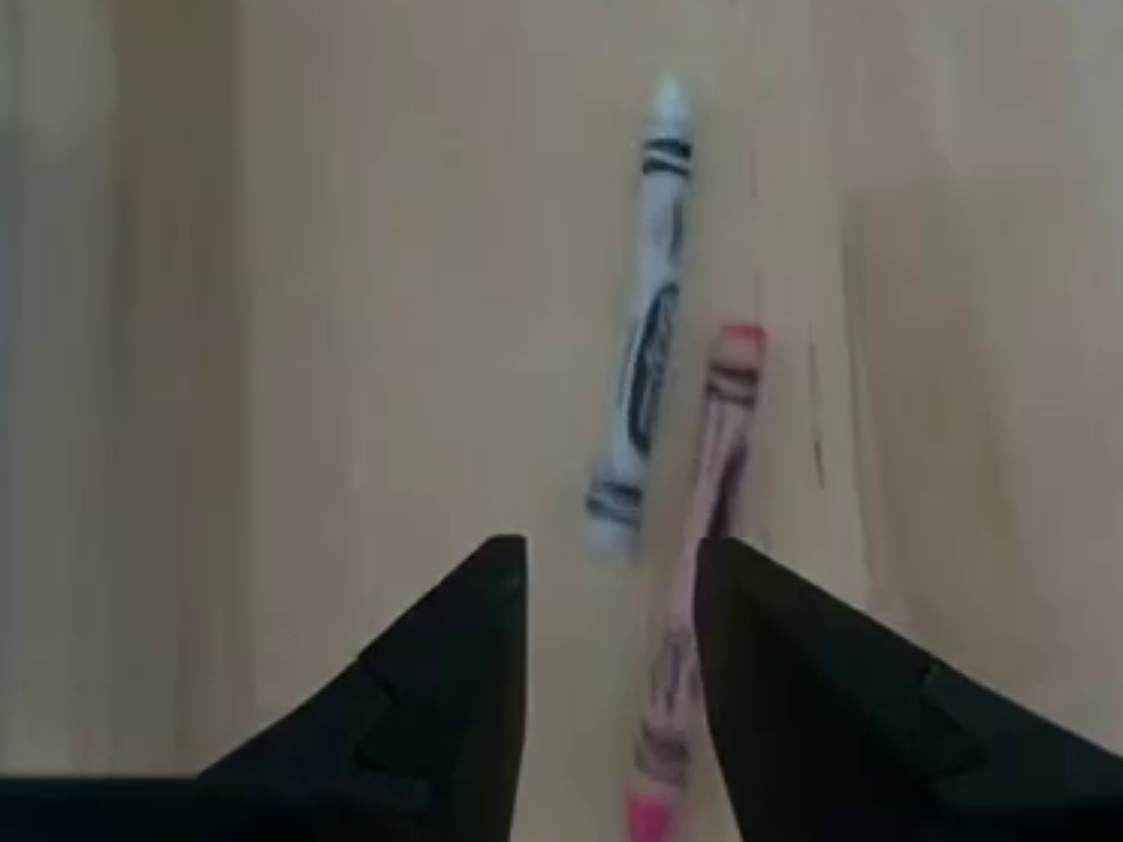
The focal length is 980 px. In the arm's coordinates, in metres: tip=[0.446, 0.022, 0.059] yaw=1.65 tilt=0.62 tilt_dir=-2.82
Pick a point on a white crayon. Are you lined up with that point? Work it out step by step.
White crayon: pixel (665, 149)
Spot straight below the gripper: (660, 608)
Offset right in the picture ≈ 0.003 m
Offset up in the picture ≈ 0.080 m
Picture right, in the arm's axes = (cos(yaw), sin(yaw)) = (cos(1.65), sin(1.65)) = (-0.079, 0.997)
Picture up, in the arm's axes = (-sin(yaw), cos(yaw)) = (-0.997, -0.079)
Move = offset right × picture right + offset up × picture up = 0.003 × (-0.079, 0.997) + 0.080 × (-0.997, -0.079) = (-0.080, -0.003) m
Goal = tip + move = (0.446, 0.022) + (-0.080, -0.003) = (0.366, 0.019) m
Distance to move = √((-0.080)² + (-0.003)²) = 0.080 m
Lined up (within 0.02 m)? 0.080 ≥ 0.02, so no
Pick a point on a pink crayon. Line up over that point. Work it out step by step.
Pink crayon: pixel (671, 719)
Spot straight below the gripper: (660, 608)
Offset right in the picture ≈ 0.002 m
Offset up in the picture ≈ -0.018 m
Picture right, in the arm's axes = (cos(yaw), sin(yaw)) = (cos(1.65), sin(1.65)) = (-0.079, 0.997)
Picture up, in the arm's axes = (-sin(yaw), cos(yaw)) = (-0.997, -0.079)
Move = offset right × picture right + offset up × picture up = 0.002 × (-0.079, 0.997) + (-0.018) × (-0.997, -0.079) = (0.018, 0.003) m
Goal = tip + move = (0.446, 0.022) + (0.018, 0.003) = (0.464, 0.025) m
Distance to move = √(0.018² + 0.003²) = 0.018 m
Lined up before the move (within 0.02 m)? 0.018 < 0.02, so yes
